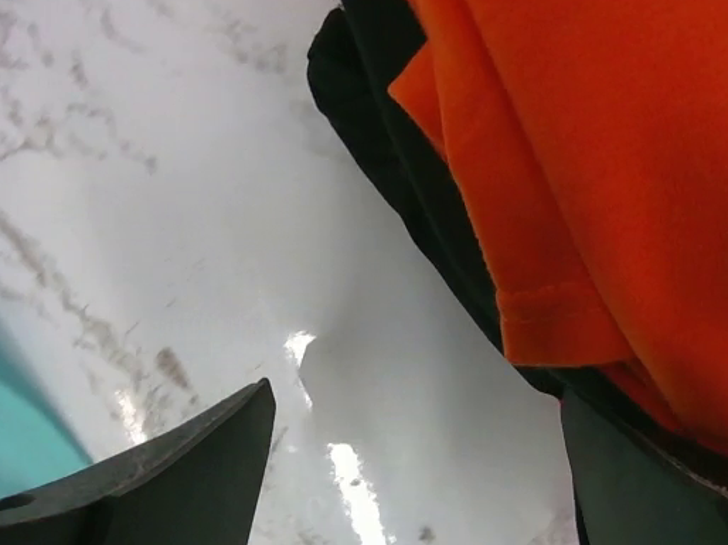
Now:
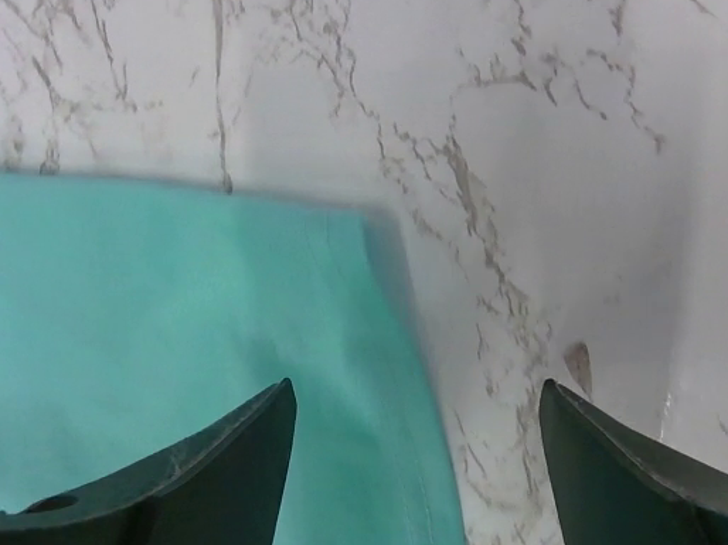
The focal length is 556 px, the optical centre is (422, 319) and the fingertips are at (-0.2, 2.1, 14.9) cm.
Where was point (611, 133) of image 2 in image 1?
[113, 169]
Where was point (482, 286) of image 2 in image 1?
[71, 328]
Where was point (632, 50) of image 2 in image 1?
[101, 95]
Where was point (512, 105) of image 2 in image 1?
[31, 169]
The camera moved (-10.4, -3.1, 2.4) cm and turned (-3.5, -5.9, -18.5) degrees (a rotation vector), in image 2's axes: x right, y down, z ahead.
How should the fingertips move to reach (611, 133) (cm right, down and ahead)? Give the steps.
Same point in image 1: (113, 169)
Lens distortion: small
Without the rotation = (113, 169) rotated by (3.5, 5.9, 18.5) degrees = (243, 60)
Disparity in x = 243 - 611 = -368 px
Pixels from centre = 243 - 422 = -179 px
Depth = (focal length * move right - pixels from centre * move ahead) / disparity = (556 * (-10.4) - (-179) * 2.4) / (-368) = (-5782.4 - (-429.6)) / (-368) = -5352.8 / (-368) = 14.5 cm
Right of the camera = (x - centre x) * depth / focal length = (611 - 422) * 14.5 / 556 = 4.9 cm
Down from the camera = (y - centre y) * depth / focal length = (133 - 319) * 14.5 / 556 = -4.9 cm
Offset = (right, down, depth) - fingertips = (4.9, -4.9, 14.5) - (-0.2, 2.1, 14.9) = (5.1, -7.0, -0.4) cm
Is that point where the fingertips would close? no
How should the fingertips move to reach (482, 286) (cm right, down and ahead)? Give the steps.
Same point in image 1: (71, 328)
Lens distortion: small
Without the rotation = (71, 328) rotated by (3.5, 5.9, 18.5) degrees = (163, 197)
Disparity in x = 163 - 482 = -319 px
Pixels from centre = 163 - 422 = -259 px
Depth = (focal length * move right - pixels from centre * move ahead) / disparity = (556 * (-10.4) - (-259) * 2.4) / (-319) = (-5782.4 - (-621.6)) / (-319) = -5160.8 / (-319) = 16.2 cm
Right of the camera = (x - centre x) * depth / focal length = (482 - 422) * 16.2 / 556 = 1.7 cm
Down from the camera = (y - centre y) * depth / focal length = (286 - 319) * 16.2 / 556 = -1.0 cm
Offset = (right, down, depth) - fingertips = (1.7, -1.0, 16.2) - (-0.2, 2.1, 14.9) = (1.9, -3.1, 1.3) cm
Is that point where the fingertips would close? no
